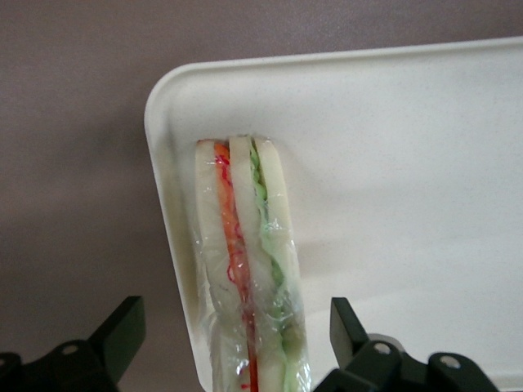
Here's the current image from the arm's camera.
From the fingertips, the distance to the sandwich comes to 2.9 centimeters.
